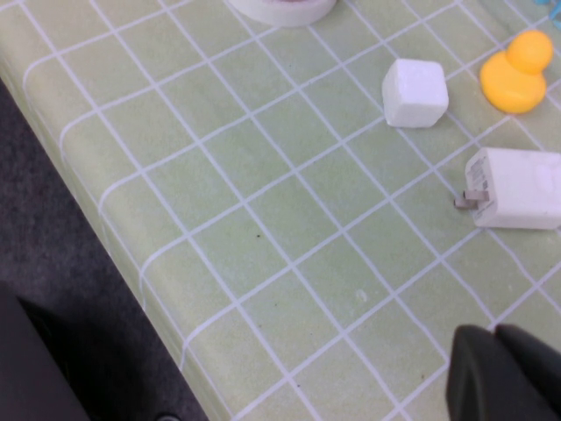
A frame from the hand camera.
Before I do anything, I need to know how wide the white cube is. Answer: Roughly 4.2 centimetres.
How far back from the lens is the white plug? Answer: Roughly 32.1 centimetres.
